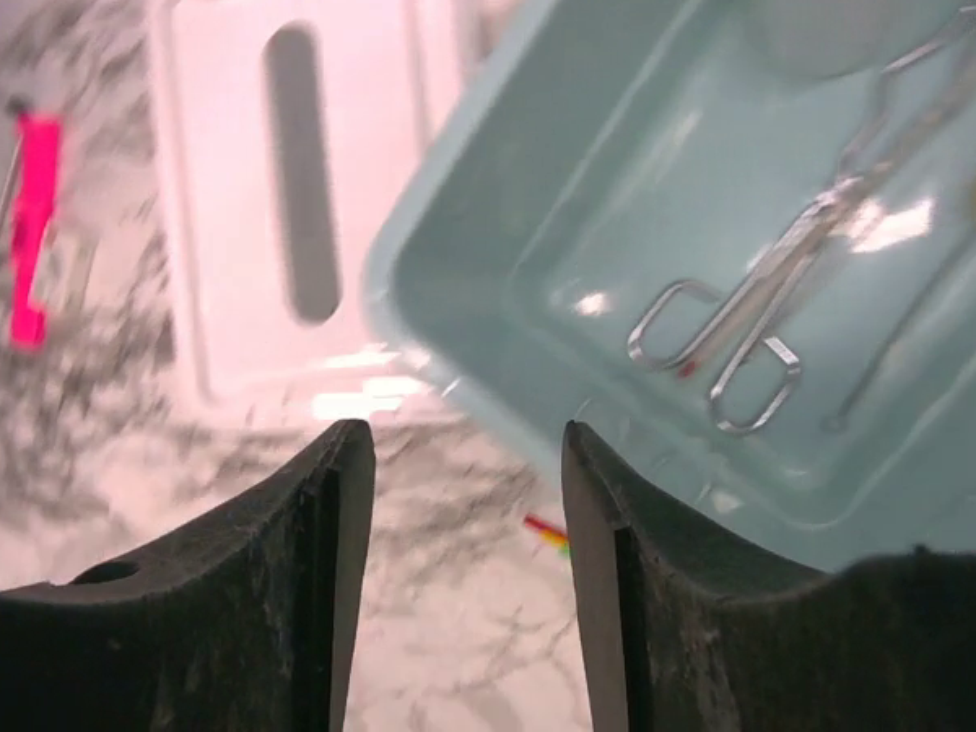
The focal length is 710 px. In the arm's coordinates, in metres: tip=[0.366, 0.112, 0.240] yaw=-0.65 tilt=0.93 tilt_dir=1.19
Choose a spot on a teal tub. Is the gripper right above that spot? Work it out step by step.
Teal tub: pixel (631, 155)
Spot straight below the gripper: (625, 385)
Offset right in the picture ≈ 0.003 m
Offset up in the picture ≈ 0.113 m
Picture right, in the arm's axes = (cos(yaw), sin(yaw)) = (cos(-0.65), sin(-0.65)) = (0.796, -0.605)
Picture up, in the arm's axes = (-sin(yaw), cos(yaw)) = (0.605, 0.796)
Move = offset right · picture right + offset up · picture up = 0.003 · (0.796, -0.605) + 0.113 · (0.605, 0.796) = (0.071, 0.088) m
New position = tip + move = (0.366, 0.112) + (0.071, 0.088) = (0.437, 0.200) m
Length of the move = √(0.071² + 0.088²) = 0.113 m
Lined up (within 0.02 m)? 0.113 ≥ 0.02, so no
